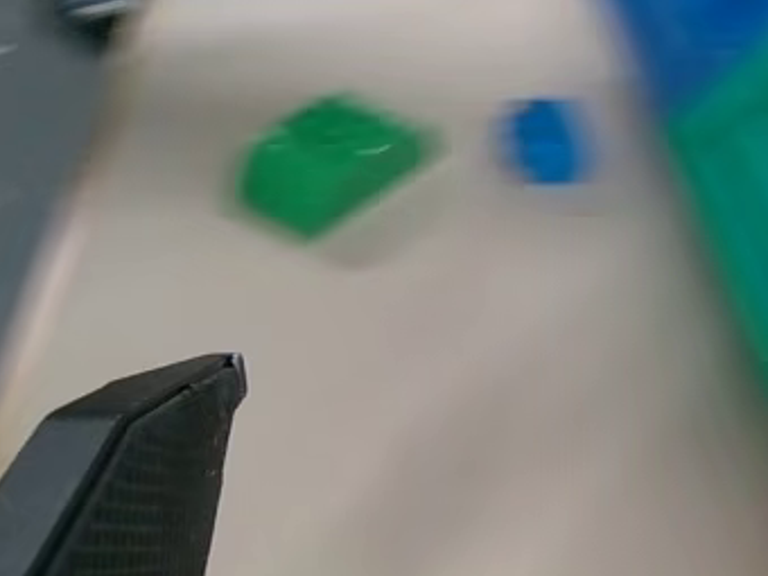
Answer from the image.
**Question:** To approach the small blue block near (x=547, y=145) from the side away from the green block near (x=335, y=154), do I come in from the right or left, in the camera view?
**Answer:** Right.

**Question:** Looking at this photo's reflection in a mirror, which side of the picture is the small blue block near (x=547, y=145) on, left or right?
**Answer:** Left.

